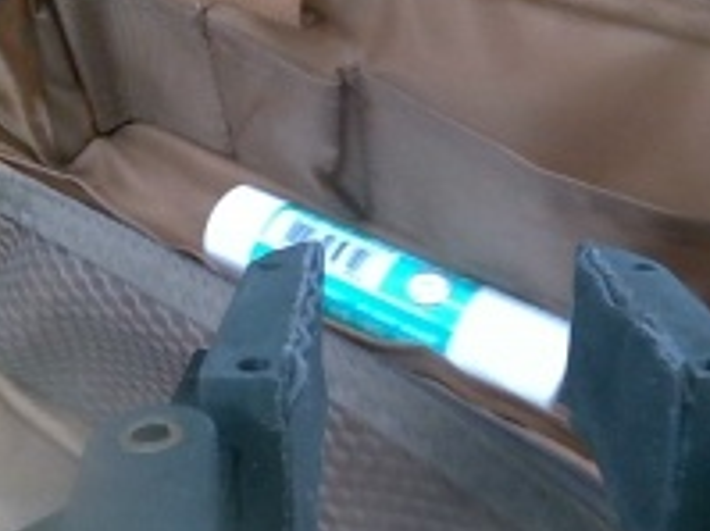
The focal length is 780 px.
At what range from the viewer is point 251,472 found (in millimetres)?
74

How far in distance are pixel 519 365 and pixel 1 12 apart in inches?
6.41

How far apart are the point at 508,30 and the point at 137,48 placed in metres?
0.108

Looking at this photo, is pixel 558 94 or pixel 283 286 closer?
pixel 283 286

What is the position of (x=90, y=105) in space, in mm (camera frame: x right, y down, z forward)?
(-77, -47, 227)

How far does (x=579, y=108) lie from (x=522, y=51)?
0.051ft

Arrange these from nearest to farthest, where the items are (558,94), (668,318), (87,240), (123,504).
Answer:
1. (123,504)
2. (668,318)
3. (558,94)
4. (87,240)

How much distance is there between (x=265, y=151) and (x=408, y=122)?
4.8cm

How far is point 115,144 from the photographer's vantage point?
0.230 metres

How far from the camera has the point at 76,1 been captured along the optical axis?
0.208 m

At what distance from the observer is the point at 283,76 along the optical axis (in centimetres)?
18.3

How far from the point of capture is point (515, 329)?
17.6cm

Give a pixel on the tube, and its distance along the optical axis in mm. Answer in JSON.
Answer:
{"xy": [383, 290], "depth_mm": 185}

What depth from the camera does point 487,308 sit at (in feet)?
0.588

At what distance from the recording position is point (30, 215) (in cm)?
18.0

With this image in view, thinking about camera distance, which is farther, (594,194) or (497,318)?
(497,318)

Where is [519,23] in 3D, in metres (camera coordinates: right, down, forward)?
(0.031, -0.046, 0.145)

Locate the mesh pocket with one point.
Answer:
(55, 322)

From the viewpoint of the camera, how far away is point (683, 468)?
0.074m
